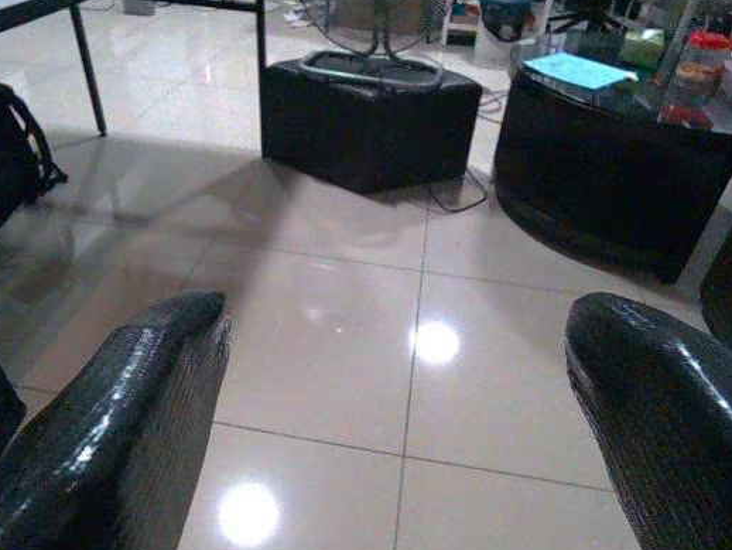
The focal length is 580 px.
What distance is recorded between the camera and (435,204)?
4.901 ft

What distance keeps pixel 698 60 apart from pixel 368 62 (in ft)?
2.499

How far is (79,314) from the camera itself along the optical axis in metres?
1.124

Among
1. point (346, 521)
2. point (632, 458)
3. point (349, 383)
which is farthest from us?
point (349, 383)

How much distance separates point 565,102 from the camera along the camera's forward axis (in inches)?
46.72

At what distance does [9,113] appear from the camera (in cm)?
123.9

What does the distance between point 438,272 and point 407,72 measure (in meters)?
0.529

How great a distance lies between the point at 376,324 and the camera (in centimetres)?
115.1

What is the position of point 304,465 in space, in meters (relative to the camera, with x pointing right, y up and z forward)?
(-0.098, -0.302, 0.917)

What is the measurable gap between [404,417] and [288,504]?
0.240m

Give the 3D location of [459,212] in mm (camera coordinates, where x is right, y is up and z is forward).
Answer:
(238, 158, 1466)

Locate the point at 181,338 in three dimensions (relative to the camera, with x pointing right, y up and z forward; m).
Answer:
(-0.025, -0.009, 0.077)

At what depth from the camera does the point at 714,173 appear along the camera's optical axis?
112.4cm

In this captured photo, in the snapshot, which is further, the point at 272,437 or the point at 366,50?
the point at 366,50

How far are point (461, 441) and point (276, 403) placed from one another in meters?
0.320

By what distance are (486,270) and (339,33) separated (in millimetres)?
691

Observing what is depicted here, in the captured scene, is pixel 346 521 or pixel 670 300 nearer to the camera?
pixel 346 521

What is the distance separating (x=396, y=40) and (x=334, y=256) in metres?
0.577

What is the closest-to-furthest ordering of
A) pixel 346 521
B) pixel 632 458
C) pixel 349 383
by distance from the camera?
pixel 632 458 < pixel 346 521 < pixel 349 383

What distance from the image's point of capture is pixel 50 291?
1.168 m

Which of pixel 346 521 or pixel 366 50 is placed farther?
pixel 366 50

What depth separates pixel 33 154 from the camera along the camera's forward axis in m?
1.316

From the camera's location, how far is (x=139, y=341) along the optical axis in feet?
0.241
